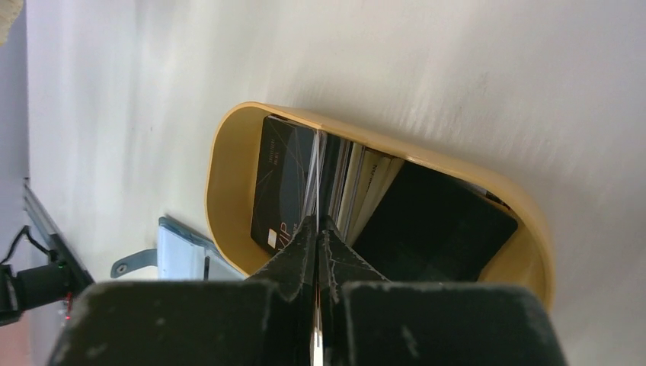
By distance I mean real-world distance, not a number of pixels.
- How far apart, point to point, are the point at 52,313 and the point at 74,99?
- 46.1 cm
- How far apart, point to point, are the point at 194,26 and the point at 455,215?
- 26.4 cm
- How far apart, point to point, are the point at 536,44 and the point at 419,271?
- 11.1 cm
- Who is nearer to the camera, the point at 216,24 or the point at 455,215?
- the point at 455,215
- how far away is the point at 536,44 from the camera in this shot
- 13.7 cm
